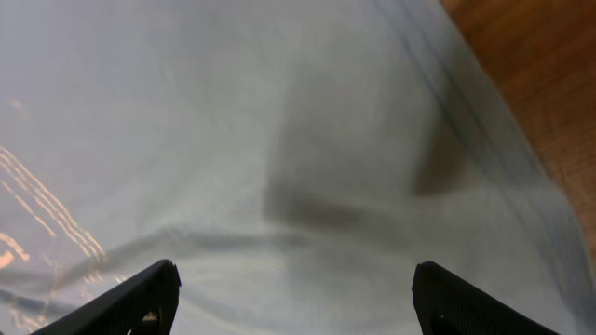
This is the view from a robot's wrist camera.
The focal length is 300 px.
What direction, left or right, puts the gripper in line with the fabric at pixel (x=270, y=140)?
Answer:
Left
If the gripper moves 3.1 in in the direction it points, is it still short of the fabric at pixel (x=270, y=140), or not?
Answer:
No
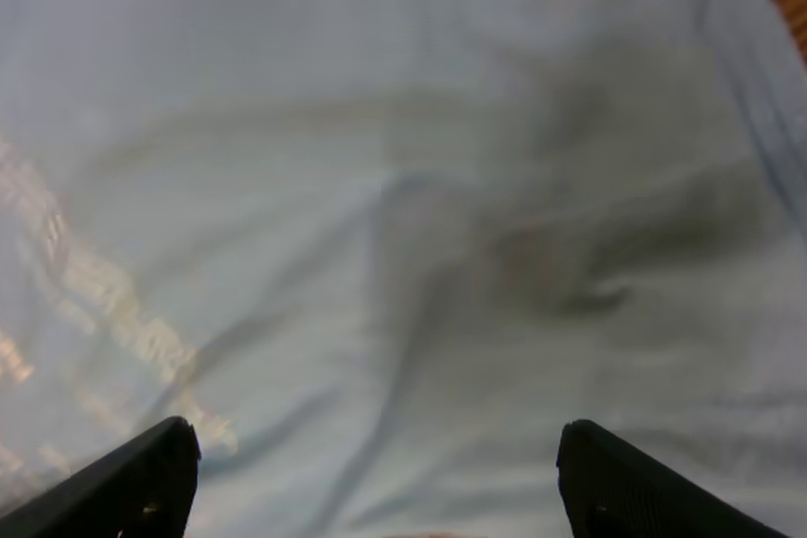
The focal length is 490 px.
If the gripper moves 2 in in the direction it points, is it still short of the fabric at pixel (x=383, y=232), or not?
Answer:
Yes
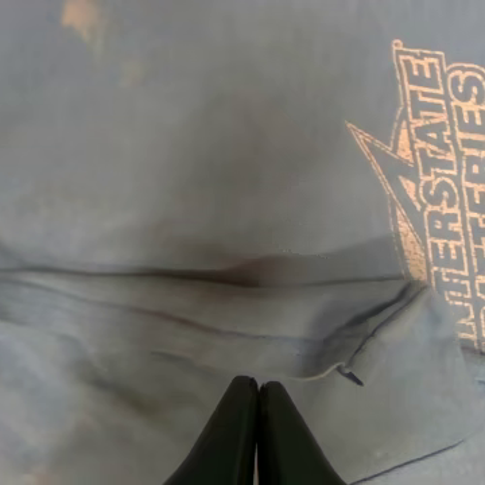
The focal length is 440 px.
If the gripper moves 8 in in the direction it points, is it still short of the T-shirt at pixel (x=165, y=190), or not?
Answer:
No
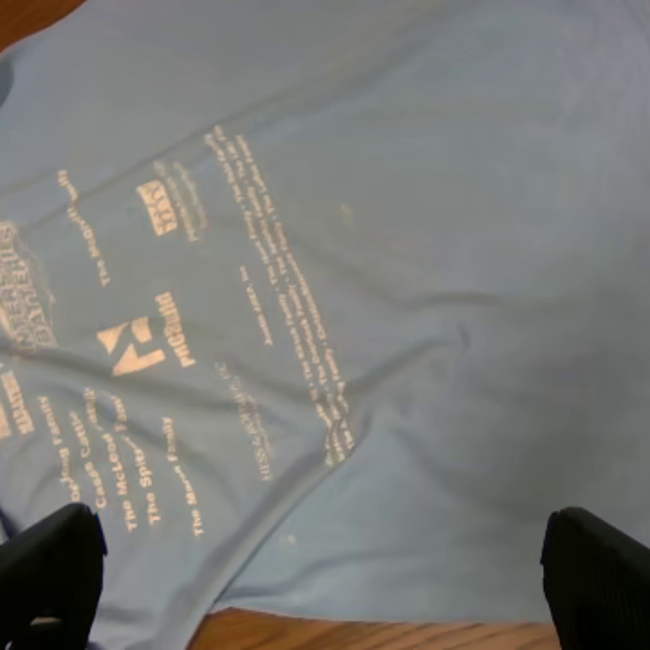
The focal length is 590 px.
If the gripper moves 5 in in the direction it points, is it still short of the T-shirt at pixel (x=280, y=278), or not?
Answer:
Yes
